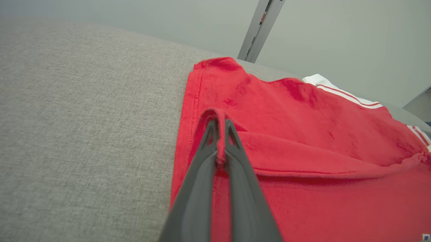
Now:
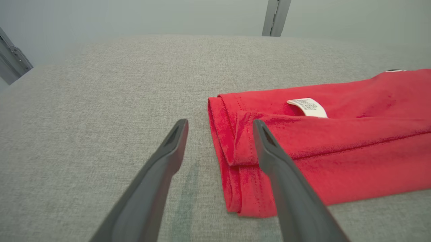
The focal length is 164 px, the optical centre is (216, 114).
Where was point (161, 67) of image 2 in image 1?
[109, 73]
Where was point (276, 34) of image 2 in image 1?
[252, 58]
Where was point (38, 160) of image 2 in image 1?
out of view
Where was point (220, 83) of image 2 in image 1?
[175, 108]
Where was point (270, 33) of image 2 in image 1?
[246, 55]
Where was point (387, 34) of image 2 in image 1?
[348, 77]
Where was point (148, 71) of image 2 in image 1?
[90, 75]
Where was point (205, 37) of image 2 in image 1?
[175, 46]
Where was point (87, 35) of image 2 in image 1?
[44, 8]
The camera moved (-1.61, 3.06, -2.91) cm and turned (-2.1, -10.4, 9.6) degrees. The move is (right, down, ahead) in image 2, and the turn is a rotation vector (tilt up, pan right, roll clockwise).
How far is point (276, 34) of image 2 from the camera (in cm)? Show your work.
Match in image 1: (252, 58)
Lens distortion: small
Corrected for the turn = (252, 58) rotated by (2.1, 10.4, -9.6) degrees = (274, 40)
Disparity in y = 40 - 34 = 6 px, too small to triangulate
Estimated depth ≈ 61.8 cm
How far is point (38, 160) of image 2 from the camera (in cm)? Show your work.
Match in image 1: out of view, so can't triangulate
Estimated depth ≈ 13.3 cm
